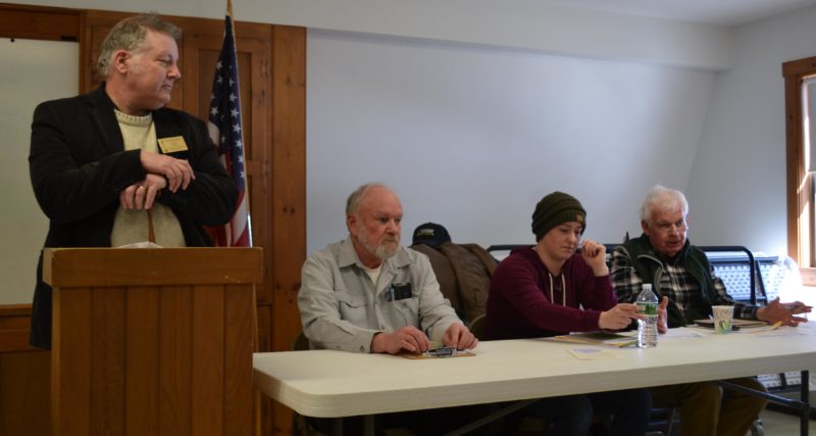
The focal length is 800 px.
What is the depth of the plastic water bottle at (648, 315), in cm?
240.8
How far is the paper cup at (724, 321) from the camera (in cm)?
277.9
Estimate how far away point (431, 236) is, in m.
4.26
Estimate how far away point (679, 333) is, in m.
2.73
